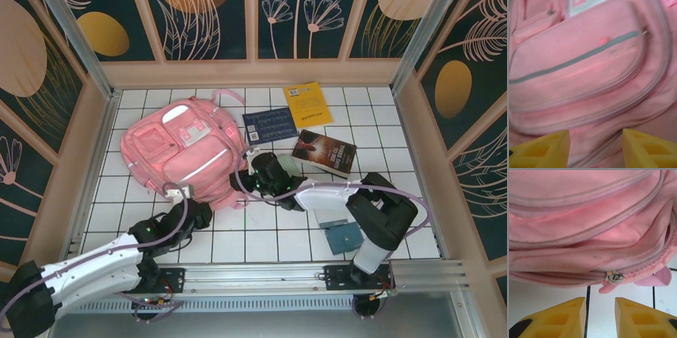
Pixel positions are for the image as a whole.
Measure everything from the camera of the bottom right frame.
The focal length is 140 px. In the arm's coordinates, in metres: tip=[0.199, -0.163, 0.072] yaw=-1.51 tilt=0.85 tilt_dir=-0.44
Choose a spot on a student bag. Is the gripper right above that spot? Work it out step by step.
Student bag: at (577, 218)
Where the gripper would land: (570, 298)
Error right in the picture ≈ -0.012 m (measured parallel to the ground, though from here the point appears right of the landing spot)
Error up in the picture ≈ 0.068 m
Picture right, in the arm's axes = (cos(yaw), sin(yaw)) = (cos(-1.51), sin(-1.51)) = (0.061, -0.998)
Picture up, in the arm's axes = (-sin(yaw), cos(yaw)) = (0.998, 0.061)
Move = error right * picture right + error up * picture up = -0.012 * (0.061, -0.998) + 0.068 * (0.998, 0.061) = (0.067, 0.016) m
Goal = tip + move = (0.199, -0.163) + (0.067, 0.016) = (0.266, -0.147) m
Length of the move = sqrt(0.067^2 + 0.016^2) = 0.069 m
Lined up (within 0.02 m)? 0.069 >= 0.02, so no
